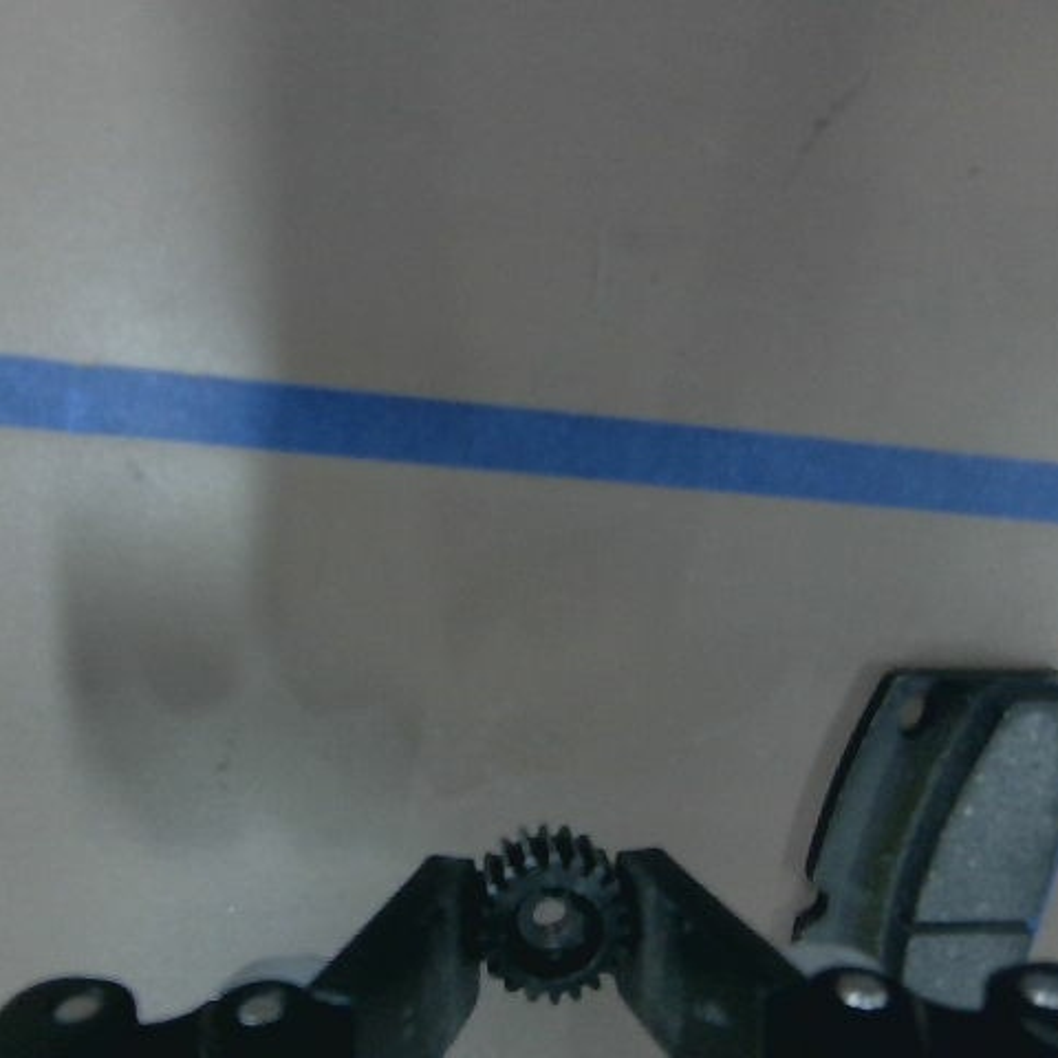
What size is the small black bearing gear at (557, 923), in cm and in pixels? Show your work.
Real size ≈ 2.2 cm
Edges: (557, 829), (557, 999)
Apparent size = 999 - 829 = 170 px
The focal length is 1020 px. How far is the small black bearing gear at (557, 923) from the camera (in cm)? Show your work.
Distance from the camera = focal length · real size / apparent size = 1020 · 2.2 / 170 = 13.2 cm
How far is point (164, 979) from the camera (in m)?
0.171
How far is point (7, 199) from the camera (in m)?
0.133
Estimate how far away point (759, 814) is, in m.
0.178
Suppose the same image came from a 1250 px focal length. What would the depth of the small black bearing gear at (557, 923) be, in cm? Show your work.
Distance from the camera = focal length · real size / apparent size = 1250 · 2.2 / 170 = 16.2 cm
